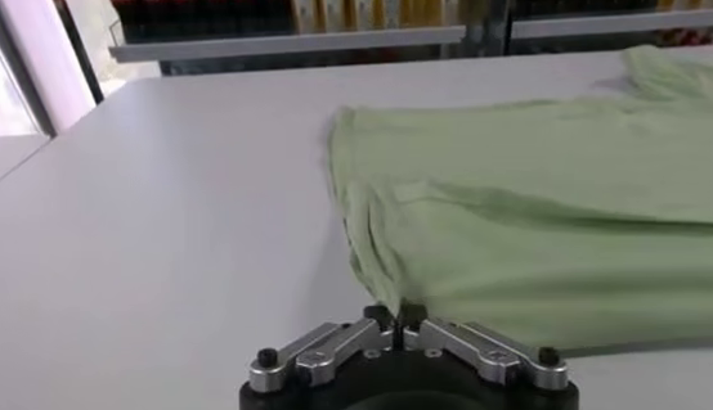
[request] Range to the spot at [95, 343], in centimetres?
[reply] 22.6 centimetres
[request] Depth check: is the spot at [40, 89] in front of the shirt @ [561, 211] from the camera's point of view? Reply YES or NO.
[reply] NO
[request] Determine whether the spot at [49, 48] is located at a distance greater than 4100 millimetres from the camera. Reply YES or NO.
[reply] NO
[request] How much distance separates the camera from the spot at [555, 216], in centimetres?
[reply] 28.9 centimetres
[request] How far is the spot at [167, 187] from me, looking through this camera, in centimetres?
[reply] 34.2 centimetres
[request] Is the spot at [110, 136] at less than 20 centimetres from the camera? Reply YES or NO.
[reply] NO
